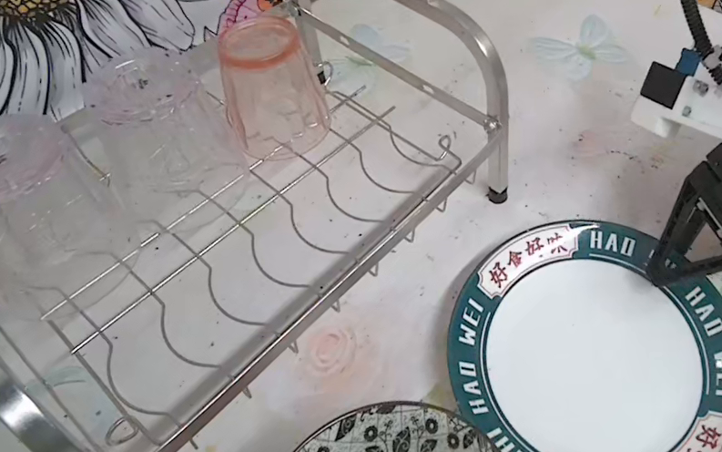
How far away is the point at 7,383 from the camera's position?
29.7 centimetres

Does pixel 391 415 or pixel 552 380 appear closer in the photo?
pixel 391 415

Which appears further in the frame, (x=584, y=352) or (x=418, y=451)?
(x=584, y=352)

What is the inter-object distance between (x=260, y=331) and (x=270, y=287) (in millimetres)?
35

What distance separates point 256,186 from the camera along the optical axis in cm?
55.7

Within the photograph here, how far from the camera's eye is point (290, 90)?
46.2 cm

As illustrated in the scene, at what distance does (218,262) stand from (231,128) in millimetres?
102

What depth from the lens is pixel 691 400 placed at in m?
0.382

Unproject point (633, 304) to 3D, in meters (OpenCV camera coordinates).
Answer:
(0.203, 0.056, 0.431)

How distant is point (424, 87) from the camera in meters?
0.488

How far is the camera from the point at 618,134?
54.2 centimetres

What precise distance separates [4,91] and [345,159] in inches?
11.44

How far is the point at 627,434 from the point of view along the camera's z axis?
1.240ft

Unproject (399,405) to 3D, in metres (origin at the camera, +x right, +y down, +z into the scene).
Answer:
(0.022, 0.084, 0.322)

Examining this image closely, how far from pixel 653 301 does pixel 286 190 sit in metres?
0.308

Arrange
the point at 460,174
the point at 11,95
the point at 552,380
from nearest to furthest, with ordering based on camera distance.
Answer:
the point at 552,380
the point at 460,174
the point at 11,95

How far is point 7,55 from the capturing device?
1.945 feet

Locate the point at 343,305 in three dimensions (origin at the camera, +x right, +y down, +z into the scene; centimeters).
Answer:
(-0.8, 5.3, 47.2)

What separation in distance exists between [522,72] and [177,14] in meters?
0.354

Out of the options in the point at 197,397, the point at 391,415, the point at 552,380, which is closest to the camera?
the point at 391,415

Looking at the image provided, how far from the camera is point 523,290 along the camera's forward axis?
0.454m

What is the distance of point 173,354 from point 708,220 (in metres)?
0.372

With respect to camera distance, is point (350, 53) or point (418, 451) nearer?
point (418, 451)
